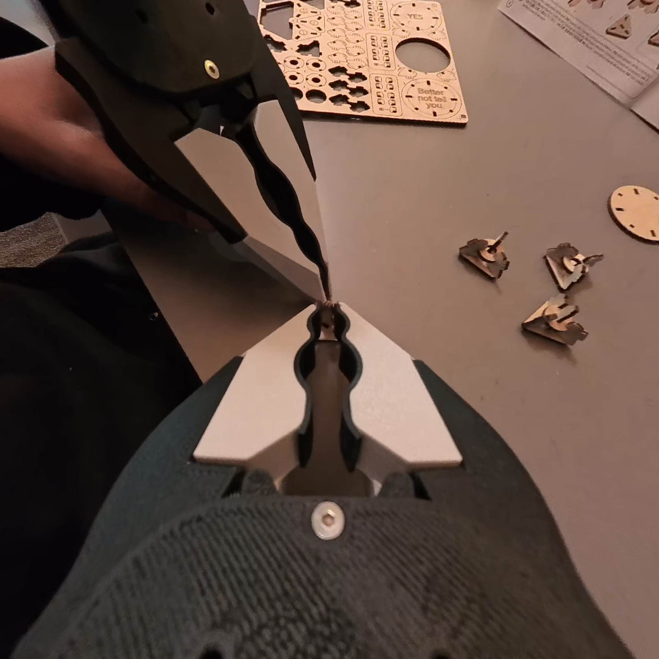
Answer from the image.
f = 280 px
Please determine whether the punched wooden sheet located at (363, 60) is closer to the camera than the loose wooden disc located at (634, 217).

No.

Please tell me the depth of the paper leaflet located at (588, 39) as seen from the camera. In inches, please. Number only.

10.5

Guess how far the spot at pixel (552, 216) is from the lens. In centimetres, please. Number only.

21.3

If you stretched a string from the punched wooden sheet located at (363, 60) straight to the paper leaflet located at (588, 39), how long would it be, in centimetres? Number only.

22.0

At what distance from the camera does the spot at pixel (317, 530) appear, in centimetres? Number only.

4.9

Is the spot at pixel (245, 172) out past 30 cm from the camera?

No.

